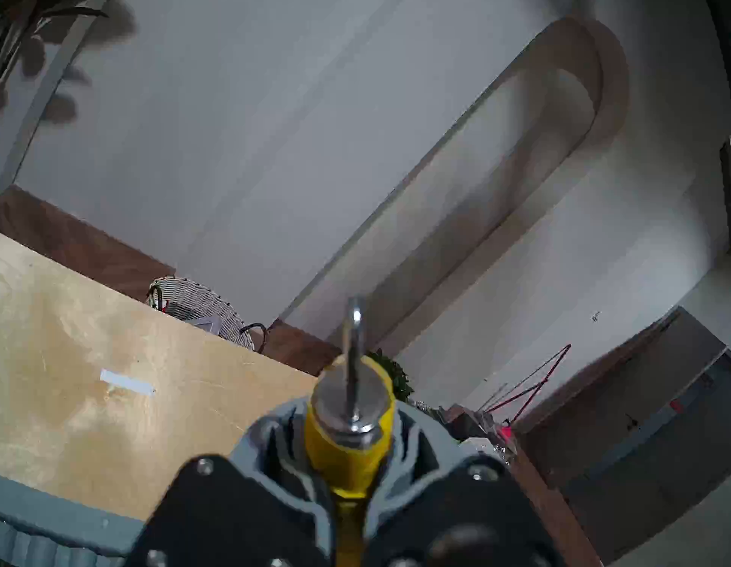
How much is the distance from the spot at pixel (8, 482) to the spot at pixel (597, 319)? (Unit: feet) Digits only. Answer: 12.4
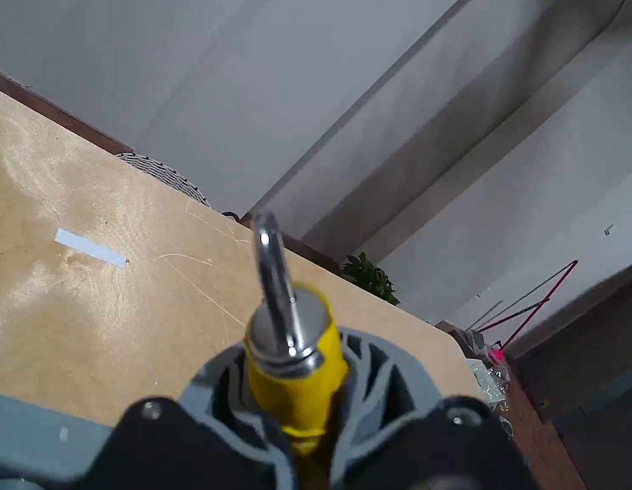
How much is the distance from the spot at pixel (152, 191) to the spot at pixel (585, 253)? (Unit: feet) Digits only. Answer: 11.8
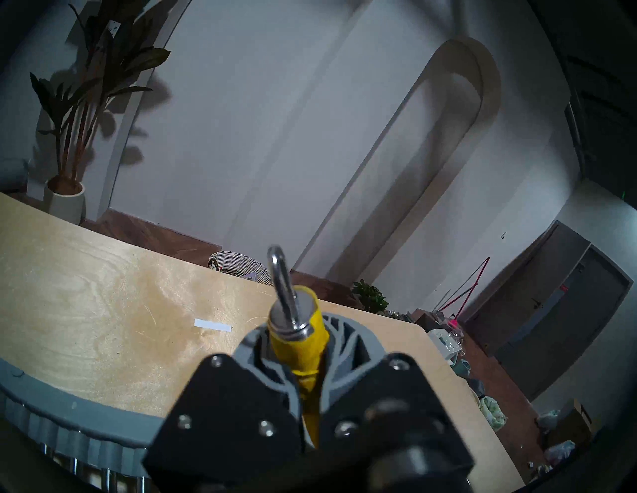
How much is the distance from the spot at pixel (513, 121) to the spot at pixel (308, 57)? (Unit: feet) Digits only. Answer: 5.7
